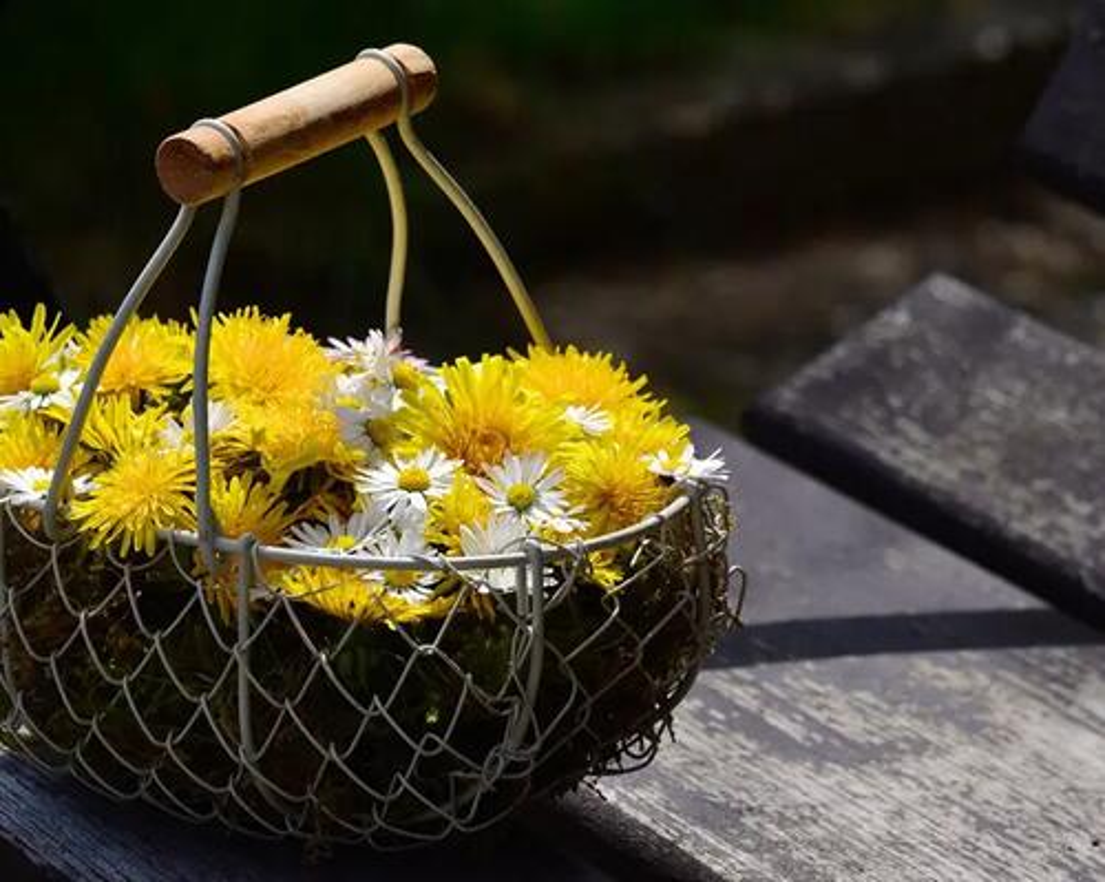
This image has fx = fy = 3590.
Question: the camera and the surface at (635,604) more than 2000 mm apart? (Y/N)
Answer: N

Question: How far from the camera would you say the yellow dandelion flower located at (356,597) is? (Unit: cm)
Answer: 78.7

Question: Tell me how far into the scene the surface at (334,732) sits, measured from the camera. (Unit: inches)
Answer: 31.7

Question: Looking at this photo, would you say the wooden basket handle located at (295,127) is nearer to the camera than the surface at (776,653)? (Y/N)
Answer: Y

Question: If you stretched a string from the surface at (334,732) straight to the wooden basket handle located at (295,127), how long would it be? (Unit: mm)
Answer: 136

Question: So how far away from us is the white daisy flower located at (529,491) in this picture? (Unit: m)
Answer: 0.799

